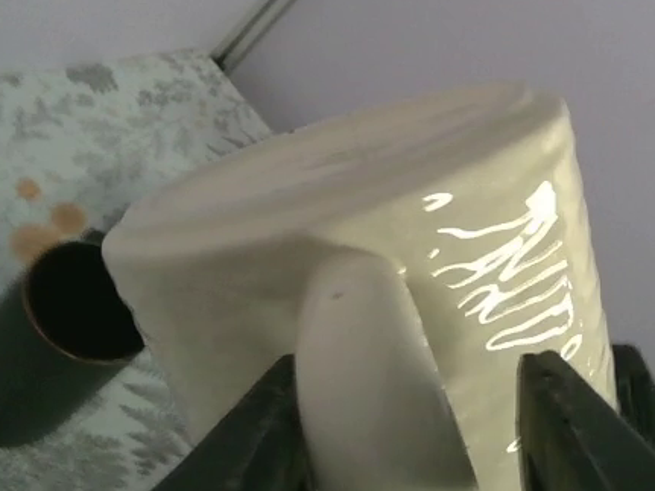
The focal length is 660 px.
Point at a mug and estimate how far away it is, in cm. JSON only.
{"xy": [370, 248], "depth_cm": 10.2}
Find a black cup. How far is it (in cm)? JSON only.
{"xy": [8, 397], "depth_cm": 37.1}
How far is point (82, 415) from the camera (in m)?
0.448
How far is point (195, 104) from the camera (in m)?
0.769
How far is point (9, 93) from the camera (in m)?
0.578
